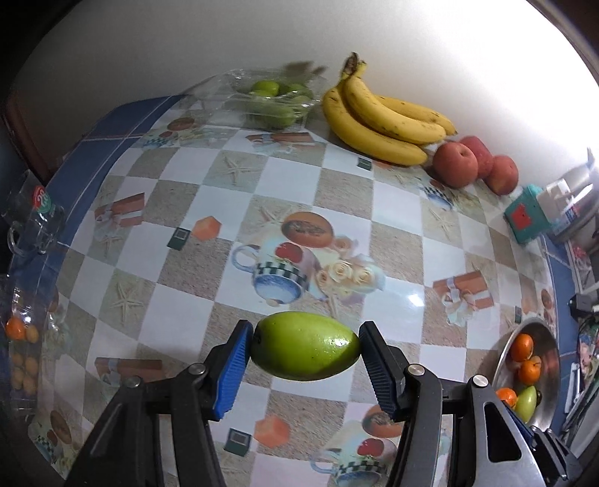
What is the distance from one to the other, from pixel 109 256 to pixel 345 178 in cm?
30.1

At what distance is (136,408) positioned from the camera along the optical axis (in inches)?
1.95

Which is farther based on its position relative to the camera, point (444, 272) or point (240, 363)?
point (444, 272)

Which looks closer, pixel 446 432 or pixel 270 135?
pixel 446 432

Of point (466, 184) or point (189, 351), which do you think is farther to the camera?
point (466, 184)

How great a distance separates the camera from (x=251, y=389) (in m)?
0.168

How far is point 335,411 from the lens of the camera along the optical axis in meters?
0.166

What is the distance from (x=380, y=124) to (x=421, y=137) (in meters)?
0.061

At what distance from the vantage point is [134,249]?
20.4 centimetres

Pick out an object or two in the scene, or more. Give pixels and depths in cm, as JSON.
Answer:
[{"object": "larger green mango", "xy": [305, 345], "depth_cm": 9.9}]

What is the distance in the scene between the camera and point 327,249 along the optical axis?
22.5 centimetres

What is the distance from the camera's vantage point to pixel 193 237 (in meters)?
0.217

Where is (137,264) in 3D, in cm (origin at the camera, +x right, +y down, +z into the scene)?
(-17.7, 0.1, 19.9)

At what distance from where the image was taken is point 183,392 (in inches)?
2.42

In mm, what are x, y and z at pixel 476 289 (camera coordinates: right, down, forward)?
(213, 31, 224)

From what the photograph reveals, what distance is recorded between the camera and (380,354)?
89mm

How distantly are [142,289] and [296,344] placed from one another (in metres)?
0.184

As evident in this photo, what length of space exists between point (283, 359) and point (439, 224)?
10.17 inches
